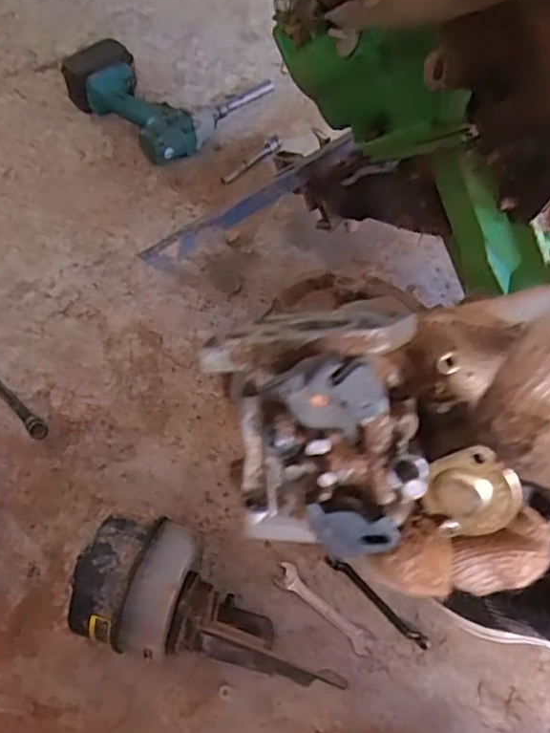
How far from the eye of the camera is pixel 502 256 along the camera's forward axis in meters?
0.62

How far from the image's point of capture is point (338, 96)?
595 mm

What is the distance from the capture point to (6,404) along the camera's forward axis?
0.79m

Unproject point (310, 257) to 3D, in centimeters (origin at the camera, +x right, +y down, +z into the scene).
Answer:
(5.5, -16.4, 91.8)

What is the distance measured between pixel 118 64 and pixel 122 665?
904 mm

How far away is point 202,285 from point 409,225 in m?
0.32

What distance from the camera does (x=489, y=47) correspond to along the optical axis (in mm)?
373

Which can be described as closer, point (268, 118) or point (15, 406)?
point (15, 406)

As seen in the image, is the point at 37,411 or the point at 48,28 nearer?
the point at 37,411

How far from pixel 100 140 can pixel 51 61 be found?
23.5 cm

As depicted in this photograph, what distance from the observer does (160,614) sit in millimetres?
559

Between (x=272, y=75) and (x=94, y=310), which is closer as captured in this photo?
(x=94, y=310)

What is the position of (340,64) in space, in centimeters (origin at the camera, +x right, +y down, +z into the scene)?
(5.7, -26.3, 53.1)

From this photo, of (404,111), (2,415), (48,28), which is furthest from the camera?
(48,28)

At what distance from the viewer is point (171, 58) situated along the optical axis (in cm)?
114.8

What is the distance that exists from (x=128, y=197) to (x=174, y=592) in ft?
2.13

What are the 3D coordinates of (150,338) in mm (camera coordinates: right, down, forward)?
(-172, -38, 847)

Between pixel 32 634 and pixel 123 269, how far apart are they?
496 millimetres

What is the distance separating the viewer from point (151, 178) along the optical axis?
0.99m

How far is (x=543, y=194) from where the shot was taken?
0.52 meters

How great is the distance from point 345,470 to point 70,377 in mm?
713

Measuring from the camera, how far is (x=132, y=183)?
994 millimetres

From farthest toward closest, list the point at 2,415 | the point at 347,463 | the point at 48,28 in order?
the point at 48,28 → the point at 2,415 → the point at 347,463
